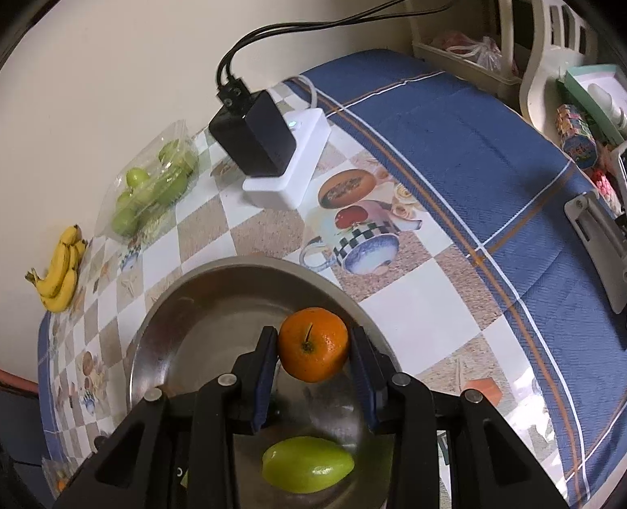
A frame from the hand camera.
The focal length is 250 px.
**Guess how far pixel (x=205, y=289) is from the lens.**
Its depth is about 182 mm.

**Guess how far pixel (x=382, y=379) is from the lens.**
Its depth is about 76 mm.

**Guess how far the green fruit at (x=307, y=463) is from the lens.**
Its depth is about 99 mm.

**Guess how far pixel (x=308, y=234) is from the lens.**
Its depth is about 200 mm.

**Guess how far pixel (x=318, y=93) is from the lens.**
Its depth is about 297 mm.

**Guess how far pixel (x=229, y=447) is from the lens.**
Its depth is about 48 mm.

